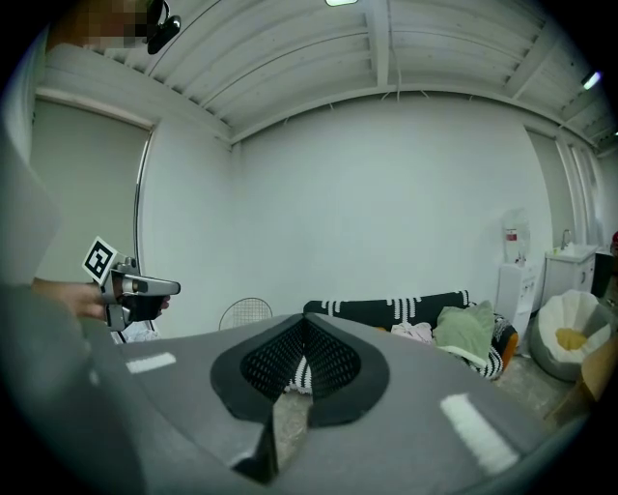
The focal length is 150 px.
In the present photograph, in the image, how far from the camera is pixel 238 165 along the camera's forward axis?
79.08 inches

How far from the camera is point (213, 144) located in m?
1.703

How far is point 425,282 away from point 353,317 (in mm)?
858

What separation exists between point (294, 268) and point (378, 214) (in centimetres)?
111.7

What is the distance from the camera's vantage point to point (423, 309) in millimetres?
1221

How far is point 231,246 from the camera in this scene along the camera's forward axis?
1.906 m

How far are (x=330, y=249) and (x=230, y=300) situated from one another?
1459 millimetres

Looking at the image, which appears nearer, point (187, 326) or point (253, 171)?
point (187, 326)

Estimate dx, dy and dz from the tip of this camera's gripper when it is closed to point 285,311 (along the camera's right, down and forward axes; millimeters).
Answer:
(-251, 796, 1636)

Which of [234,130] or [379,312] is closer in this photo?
[379,312]

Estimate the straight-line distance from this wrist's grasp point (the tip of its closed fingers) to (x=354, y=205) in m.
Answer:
1.584

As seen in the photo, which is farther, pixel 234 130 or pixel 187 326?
pixel 234 130

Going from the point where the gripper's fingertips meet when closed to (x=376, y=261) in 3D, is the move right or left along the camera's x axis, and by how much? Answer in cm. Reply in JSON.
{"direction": "right", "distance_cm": 75.4}

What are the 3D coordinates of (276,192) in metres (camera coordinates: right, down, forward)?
(-0.378, -0.676, 1.816)

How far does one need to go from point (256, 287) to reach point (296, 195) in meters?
1.319

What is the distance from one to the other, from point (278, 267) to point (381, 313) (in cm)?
130.3

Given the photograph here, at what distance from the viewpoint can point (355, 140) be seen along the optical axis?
1487 mm

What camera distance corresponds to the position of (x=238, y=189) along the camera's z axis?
203.5cm

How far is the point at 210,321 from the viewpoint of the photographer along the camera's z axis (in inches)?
56.41

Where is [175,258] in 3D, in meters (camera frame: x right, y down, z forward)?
(-1.341, 0.142, 1.203)

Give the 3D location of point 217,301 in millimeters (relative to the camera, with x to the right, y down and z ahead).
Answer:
(-1087, 697, 1580)

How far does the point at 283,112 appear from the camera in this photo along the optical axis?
60.26 inches

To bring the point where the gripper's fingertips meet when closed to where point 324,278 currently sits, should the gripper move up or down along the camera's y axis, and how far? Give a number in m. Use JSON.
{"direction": "down", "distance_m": 0.331}

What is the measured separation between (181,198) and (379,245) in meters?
2.238

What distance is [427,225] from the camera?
126.4 cm
